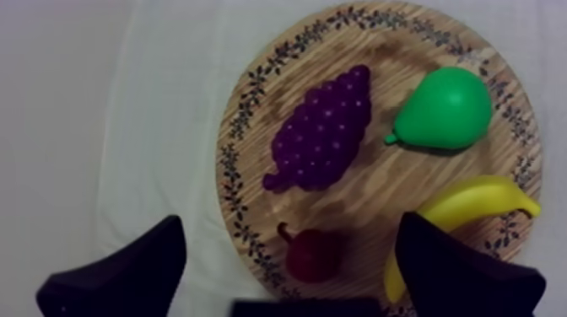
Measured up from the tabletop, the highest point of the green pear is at 6cm.
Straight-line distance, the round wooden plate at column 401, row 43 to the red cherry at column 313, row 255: 21cm.
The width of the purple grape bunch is 7cm.
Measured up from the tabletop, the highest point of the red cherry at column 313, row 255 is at 5cm.
